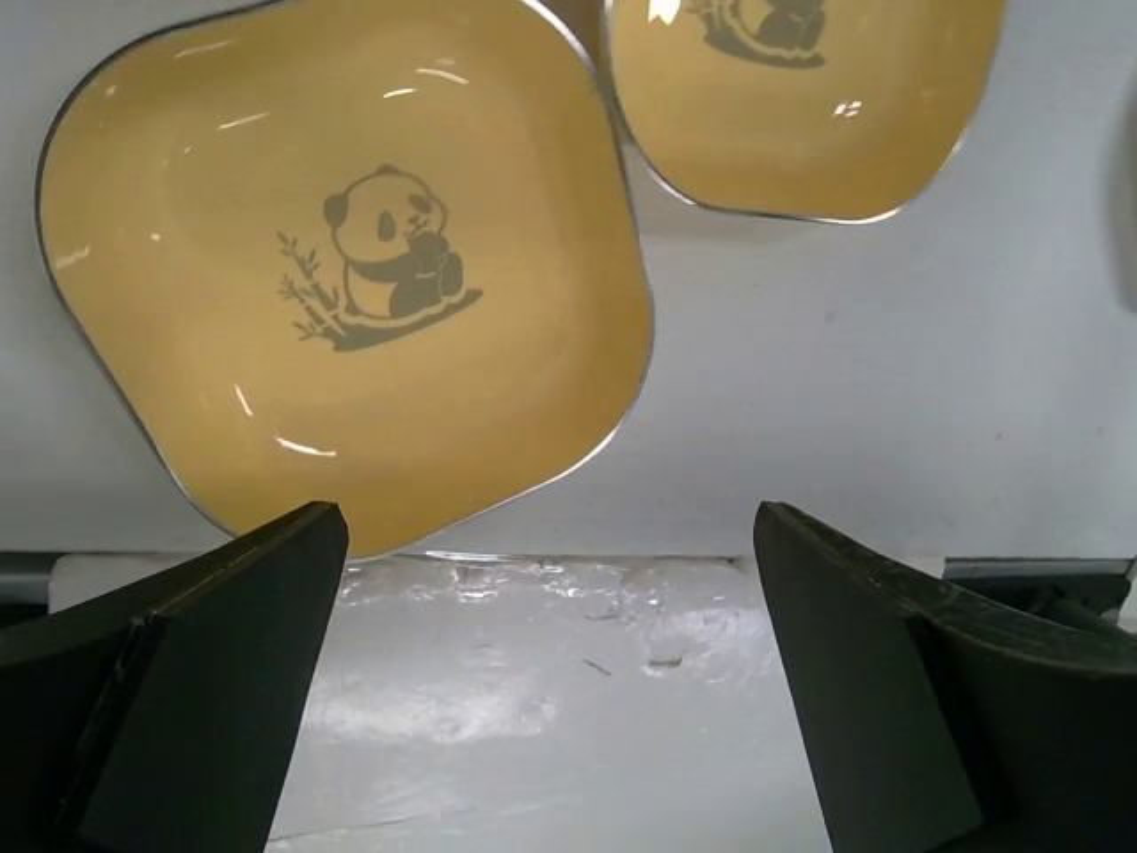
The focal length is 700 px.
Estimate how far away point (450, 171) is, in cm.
20.9
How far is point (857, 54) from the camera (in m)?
0.246
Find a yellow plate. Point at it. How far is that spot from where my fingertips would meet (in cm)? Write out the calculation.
Where the fingertips would meet: pixel (546, 512), depth ≈ 14.9 cm
Yellow plate: pixel (341, 240), depth ≈ 20.4 cm
Ahead = object depth - fingertip depth = 20.4 - 14.9 = 5.5 cm
Right of the fingertips ≈ -6.2 cm
Down from the fingertips ≈ -7.4 cm
Straight-line distance = √(ahead² + right² + down²) = √(5.5² + (-6.2)² + (-7.4)²) = 11.1 cm
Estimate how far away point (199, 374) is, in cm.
20.2
